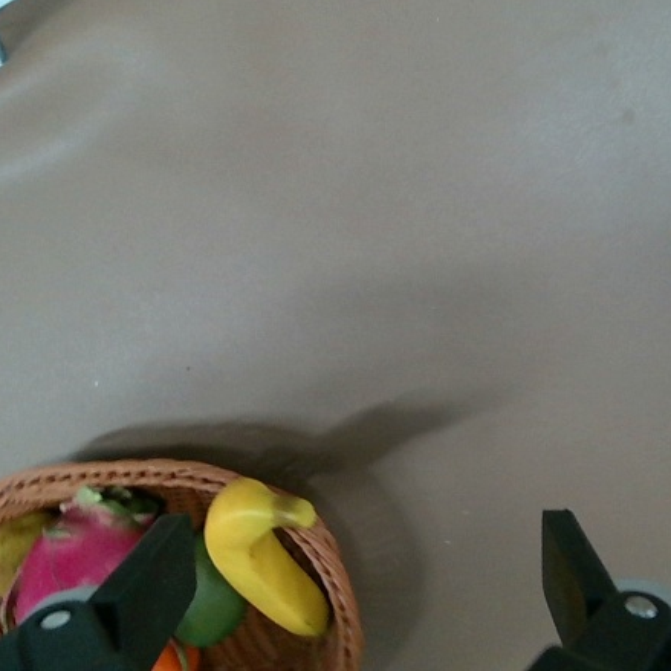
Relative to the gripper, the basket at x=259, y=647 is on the left.
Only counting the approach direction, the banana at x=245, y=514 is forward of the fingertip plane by 178 mm.
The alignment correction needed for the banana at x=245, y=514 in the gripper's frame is 84 mm to the left and 85 mm down.
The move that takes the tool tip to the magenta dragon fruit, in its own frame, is 214 mm to the left, 137 mm down and 234 mm forward.
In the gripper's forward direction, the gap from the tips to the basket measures 292 mm.
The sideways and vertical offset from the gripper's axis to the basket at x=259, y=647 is 108 mm to the left and 256 mm down.
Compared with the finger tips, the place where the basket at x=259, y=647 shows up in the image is lower.
